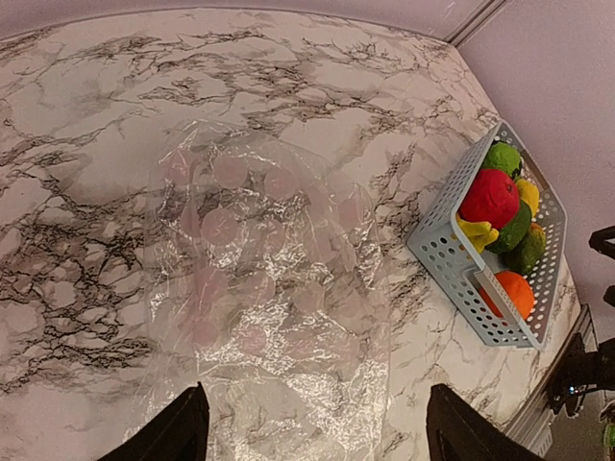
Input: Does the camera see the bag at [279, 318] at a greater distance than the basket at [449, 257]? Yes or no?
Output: no
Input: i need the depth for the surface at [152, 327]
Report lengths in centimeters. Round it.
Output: About 23 centimeters.
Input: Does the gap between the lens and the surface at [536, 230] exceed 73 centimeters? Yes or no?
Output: no
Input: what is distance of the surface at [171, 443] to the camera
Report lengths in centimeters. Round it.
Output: Roughly 7 centimeters from the viewpoint.
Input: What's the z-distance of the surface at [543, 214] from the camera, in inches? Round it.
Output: It's about 19 inches away.
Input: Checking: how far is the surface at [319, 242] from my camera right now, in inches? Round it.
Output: The camera is 13 inches from the surface at [319, 242].
